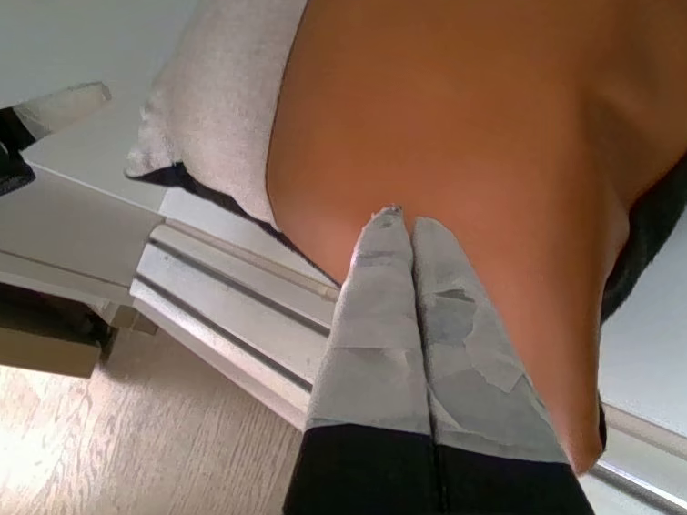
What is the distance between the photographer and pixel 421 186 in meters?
0.213

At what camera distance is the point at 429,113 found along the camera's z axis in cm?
21.0

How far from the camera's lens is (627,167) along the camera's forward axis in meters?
0.189

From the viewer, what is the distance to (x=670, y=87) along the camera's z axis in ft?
0.619

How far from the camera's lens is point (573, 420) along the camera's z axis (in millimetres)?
171

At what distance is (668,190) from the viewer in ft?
0.641

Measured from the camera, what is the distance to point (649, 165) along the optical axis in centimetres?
19.3
